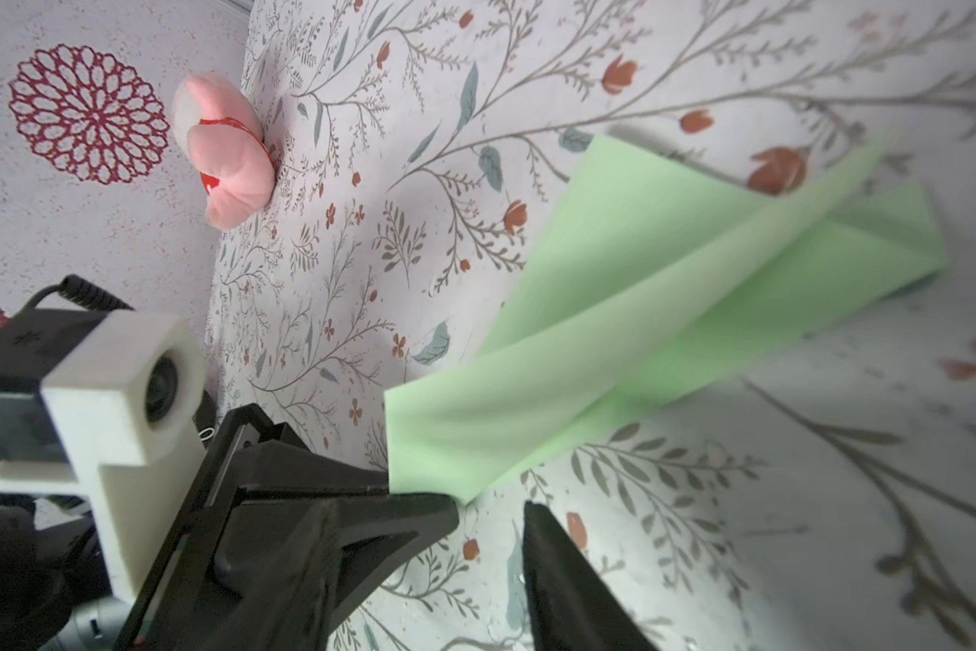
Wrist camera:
Input: Placing a thin print of this photo face up on a lightbox and looking down, which side would the pink plush appear on: left or right?
Output: Left.
Input: Suppose the image is cut in two down the middle and only the right piece is saved. Is the part of the floral table cover near [782, 520] in the saved piece?
Output: Yes.
